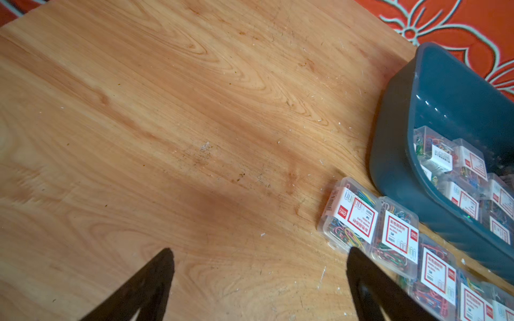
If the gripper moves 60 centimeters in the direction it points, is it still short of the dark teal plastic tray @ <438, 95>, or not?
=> No
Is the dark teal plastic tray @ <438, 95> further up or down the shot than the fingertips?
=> Up
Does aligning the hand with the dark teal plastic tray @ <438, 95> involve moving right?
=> Yes
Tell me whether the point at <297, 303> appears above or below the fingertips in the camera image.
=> Below
